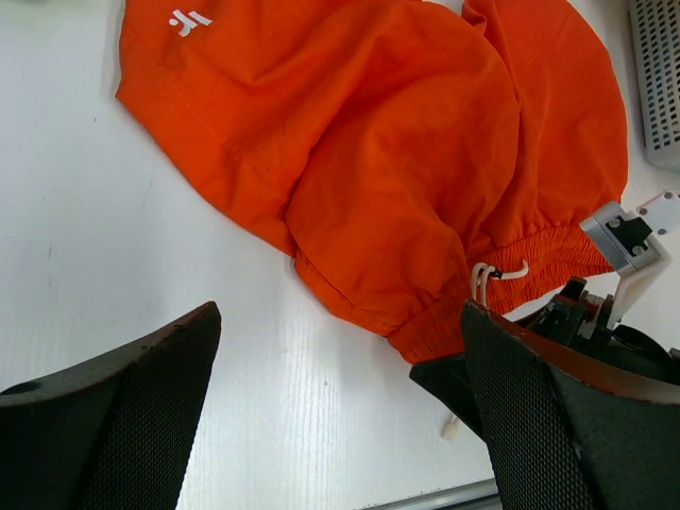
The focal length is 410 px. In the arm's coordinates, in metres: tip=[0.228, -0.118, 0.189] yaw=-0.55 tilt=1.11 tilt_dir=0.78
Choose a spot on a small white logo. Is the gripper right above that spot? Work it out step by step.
Small white logo: at (189, 19)
Where the gripper would land: (238, 316)
Offset right in the picture ≈ -0.047 m
Offset up in the picture ≈ 0.222 m
Picture right, in the arm's axes = (cos(yaw), sin(yaw)) = (cos(-0.55), sin(-0.55)) = (0.853, -0.523)
Picture up, in the arm's axes = (-sin(yaw), cos(yaw)) = (0.523, 0.853)
Move = offset right × picture right + offset up × picture up = -0.047 × (0.853, -0.523) + 0.222 × (0.523, 0.853) = (0.076, 0.214) m
Target = tip + move = (0.228, -0.118) + (0.076, 0.214) = (0.304, 0.096) m
Length of the move = √(0.076² + 0.214²) = 0.227 m
Lined up (within 0.02 m)? 0.227 ≥ 0.02, so no
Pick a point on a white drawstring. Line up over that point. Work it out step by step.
White drawstring: at (513, 274)
Where the gripper would land: (238, 316)
Offset right in the picture ≈ 0.215 m
Offset up in the picture ≈ 0.033 m
Picture right, in the arm's axes = (cos(yaw), sin(yaw)) = (cos(-0.55), sin(-0.55)) = (0.853, -0.523)
Picture up, in the arm's axes = (-sin(yaw), cos(yaw)) = (0.523, 0.853)
Move = offset right × picture right + offset up × picture up = 0.215 × (0.853, -0.523) + 0.033 × (0.523, 0.853) = (0.201, -0.084) m
Target = tip + move = (0.228, -0.118) + (0.201, -0.084) = (0.429, -0.202) m
Length of the move = √(0.201² + (-0.084)²) = 0.218 m
Lined up already (within 0.02 m)? 0.218 ≥ 0.02, so no
